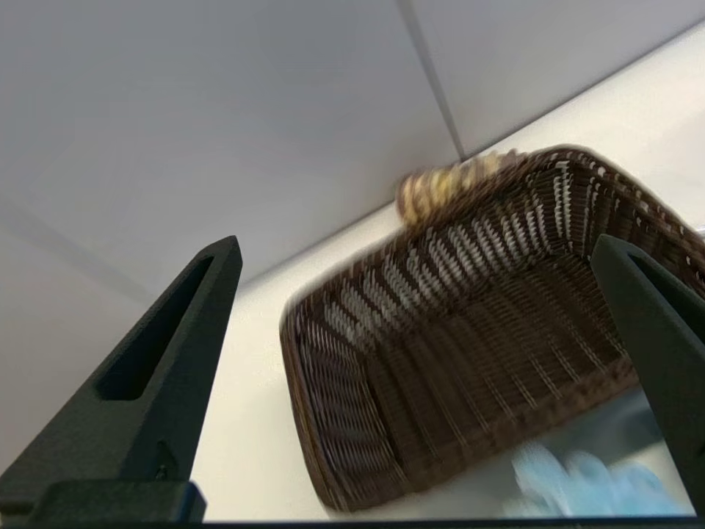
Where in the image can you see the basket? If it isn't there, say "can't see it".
(425, 254)
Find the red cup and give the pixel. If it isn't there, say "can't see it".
can't see it
